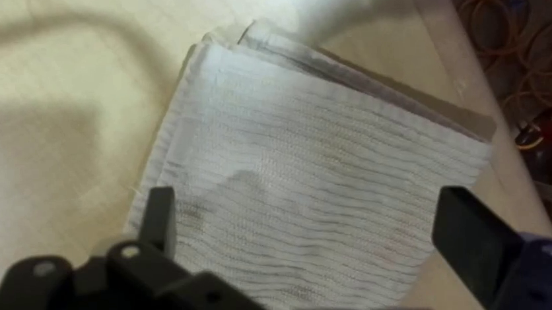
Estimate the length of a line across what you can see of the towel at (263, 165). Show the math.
Physical size ≈ 18.3 cm
Edges: (165, 116), (432, 250)
Size in pixels = √((432 − 165)² + (250 − 116)²) = 299 px
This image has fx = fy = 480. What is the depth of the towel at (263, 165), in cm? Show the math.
Distance from the camera = focal length × physical size ÷ size in pixels = 480 × 18.3 ÷ 299 = 29.4 cm
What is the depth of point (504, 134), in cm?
30.3
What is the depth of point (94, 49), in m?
0.26
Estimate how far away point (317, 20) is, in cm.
26.8
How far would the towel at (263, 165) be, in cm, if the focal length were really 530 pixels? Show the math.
Distance from the camera = focal length × physical size ÷ size in pixels = 530 × 18.3 ÷ 299 = 32.4 cm
